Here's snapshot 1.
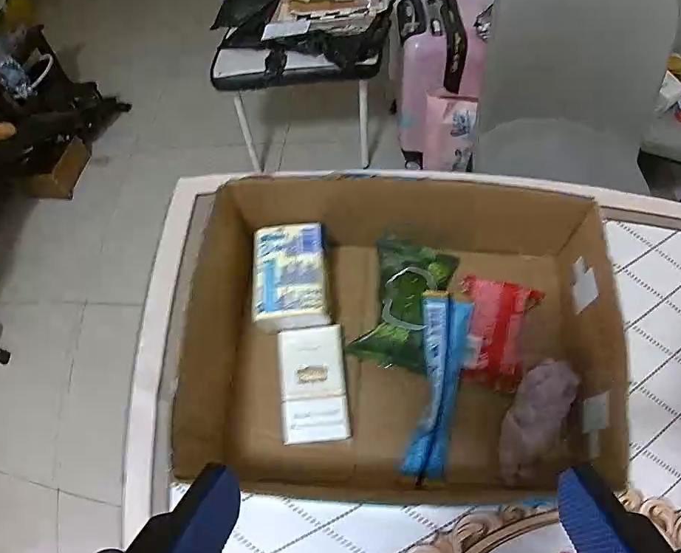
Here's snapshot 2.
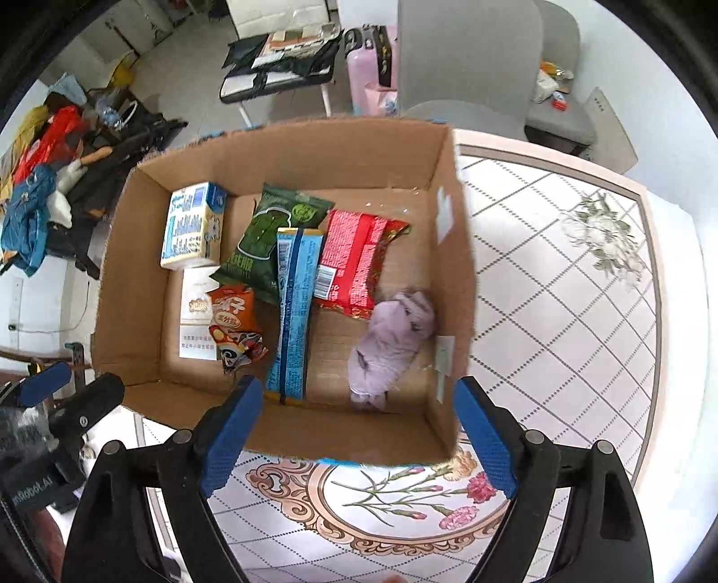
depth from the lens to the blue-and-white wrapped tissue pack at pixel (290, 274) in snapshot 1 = 407 mm
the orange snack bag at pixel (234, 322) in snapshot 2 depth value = 231 mm
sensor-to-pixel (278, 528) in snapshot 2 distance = 259 mm
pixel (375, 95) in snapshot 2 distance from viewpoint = 712 mm
